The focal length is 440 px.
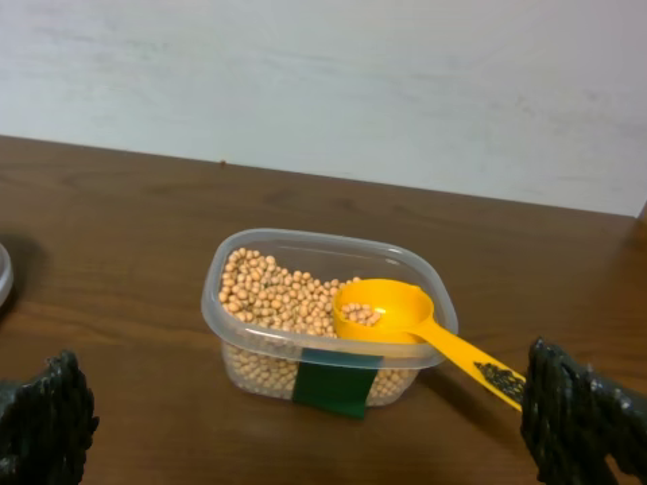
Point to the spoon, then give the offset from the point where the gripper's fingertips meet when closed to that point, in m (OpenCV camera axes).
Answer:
(387, 313), offset (0.051, 0.015, 0.216)

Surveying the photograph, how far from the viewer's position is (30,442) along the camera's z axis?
0.075 meters

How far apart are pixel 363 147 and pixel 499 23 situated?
0.215 m

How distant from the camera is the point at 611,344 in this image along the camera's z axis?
0.407 meters

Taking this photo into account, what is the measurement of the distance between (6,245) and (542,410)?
433mm

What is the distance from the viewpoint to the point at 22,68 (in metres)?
0.512

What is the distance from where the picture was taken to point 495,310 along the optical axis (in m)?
0.418

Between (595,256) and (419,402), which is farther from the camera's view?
(595,256)

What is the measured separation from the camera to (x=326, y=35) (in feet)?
1.714

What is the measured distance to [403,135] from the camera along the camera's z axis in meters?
0.594

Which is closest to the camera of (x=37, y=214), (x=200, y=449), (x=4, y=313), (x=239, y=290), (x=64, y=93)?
(x=200, y=449)

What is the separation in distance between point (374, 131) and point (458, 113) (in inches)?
4.41

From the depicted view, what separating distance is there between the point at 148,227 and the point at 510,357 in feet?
1.161

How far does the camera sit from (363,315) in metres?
0.304

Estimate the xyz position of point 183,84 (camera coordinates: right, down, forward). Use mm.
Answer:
(-176, -199, 538)

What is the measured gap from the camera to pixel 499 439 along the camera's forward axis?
29.5cm

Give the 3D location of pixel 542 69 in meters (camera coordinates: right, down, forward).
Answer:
(0.274, -0.217, 0.562)

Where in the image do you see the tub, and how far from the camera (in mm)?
(274, 353), 239 mm

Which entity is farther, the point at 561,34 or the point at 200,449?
the point at 561,34
